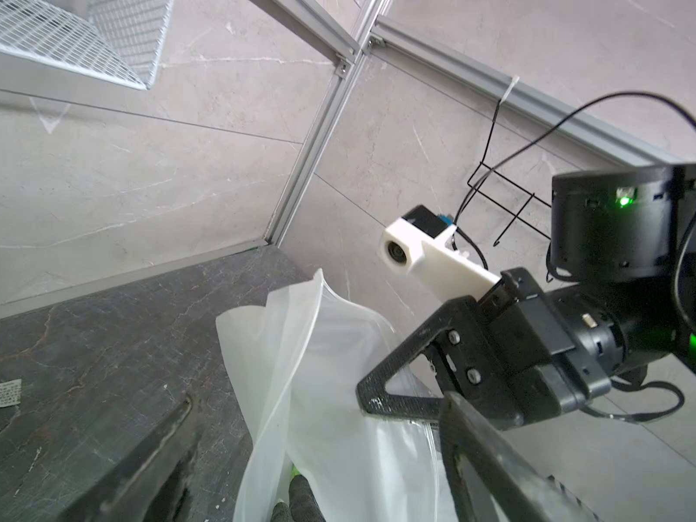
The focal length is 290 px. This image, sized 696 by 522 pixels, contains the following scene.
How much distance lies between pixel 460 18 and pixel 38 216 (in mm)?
668

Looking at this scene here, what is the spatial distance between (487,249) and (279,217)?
0.457 metres

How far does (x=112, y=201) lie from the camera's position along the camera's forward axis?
0.349 m

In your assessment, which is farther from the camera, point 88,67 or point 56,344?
point 56,344

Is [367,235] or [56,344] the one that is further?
[367,235]

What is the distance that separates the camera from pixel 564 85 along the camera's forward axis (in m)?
0.472

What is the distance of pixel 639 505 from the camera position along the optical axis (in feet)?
1.834

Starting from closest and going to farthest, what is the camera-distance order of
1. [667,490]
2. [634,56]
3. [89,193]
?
[89,193] → [634,56] → [667,490]

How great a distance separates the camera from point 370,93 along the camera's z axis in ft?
1.930

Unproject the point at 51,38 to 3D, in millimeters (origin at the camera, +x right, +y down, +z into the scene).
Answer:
(-192, -134, 166)

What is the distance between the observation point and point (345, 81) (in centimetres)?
57.7

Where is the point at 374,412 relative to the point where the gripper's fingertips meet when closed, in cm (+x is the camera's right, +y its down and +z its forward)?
(2.2, 2.9, 6.4)

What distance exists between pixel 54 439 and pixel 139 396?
0.239ft

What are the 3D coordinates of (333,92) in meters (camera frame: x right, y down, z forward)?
(-0.032, -0.326, 0.590)

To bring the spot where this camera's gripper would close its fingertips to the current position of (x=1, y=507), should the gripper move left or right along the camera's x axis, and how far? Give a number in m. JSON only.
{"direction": "left", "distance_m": 0.257}

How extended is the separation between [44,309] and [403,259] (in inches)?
16.29

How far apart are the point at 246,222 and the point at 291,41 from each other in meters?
0.331

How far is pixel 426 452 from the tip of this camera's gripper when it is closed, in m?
0.099

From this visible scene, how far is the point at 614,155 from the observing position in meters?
0.447

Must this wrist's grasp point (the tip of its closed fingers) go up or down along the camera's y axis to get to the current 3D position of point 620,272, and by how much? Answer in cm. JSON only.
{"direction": "up", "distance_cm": 4.1}

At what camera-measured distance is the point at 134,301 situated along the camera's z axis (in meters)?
0.387

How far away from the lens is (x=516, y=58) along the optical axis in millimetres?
486

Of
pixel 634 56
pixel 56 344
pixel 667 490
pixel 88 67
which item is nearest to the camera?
pixel 88 67

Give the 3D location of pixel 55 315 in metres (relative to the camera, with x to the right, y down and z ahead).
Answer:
(-0.349, 0.061, 0.319)

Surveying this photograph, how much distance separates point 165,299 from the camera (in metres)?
0.416

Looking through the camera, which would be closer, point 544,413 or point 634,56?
point 544,413

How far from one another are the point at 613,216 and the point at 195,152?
46.1cm
